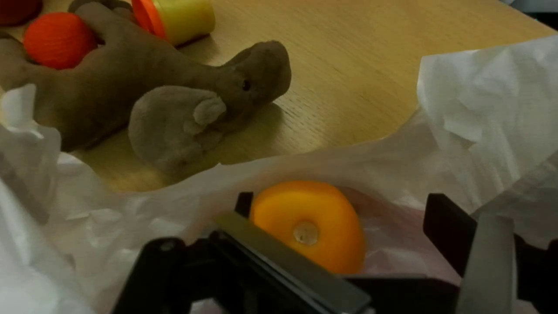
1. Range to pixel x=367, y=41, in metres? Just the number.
0.313
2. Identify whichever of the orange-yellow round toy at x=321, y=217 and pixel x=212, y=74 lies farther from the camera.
pixel x=212, y=74
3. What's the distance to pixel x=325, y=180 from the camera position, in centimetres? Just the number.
20.0
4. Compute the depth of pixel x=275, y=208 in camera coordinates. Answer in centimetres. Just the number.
18.1
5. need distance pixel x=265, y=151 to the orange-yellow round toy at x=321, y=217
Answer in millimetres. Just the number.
95
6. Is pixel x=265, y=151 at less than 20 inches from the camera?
yes
